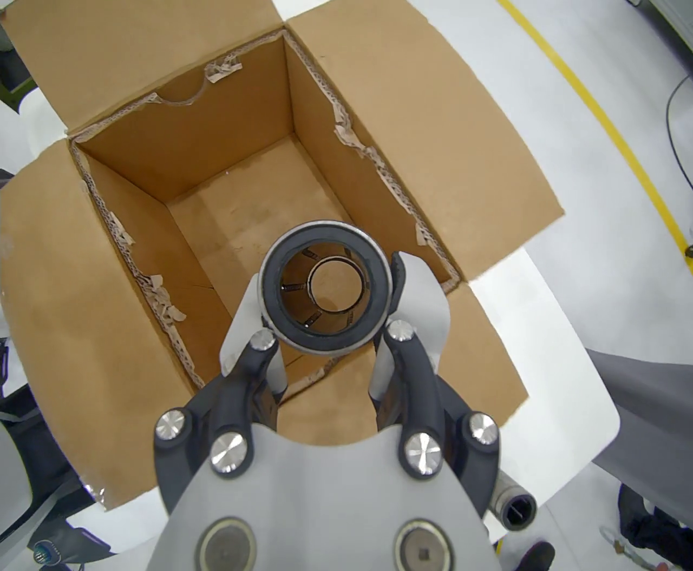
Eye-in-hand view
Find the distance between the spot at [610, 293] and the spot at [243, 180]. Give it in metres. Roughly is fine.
1.58 m
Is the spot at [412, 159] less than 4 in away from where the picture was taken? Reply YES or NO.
NO
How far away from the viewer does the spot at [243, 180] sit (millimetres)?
375 mm
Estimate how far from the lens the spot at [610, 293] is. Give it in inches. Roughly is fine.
42 in
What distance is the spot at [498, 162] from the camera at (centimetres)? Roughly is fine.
22 cm
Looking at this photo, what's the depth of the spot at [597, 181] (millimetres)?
1156 mm
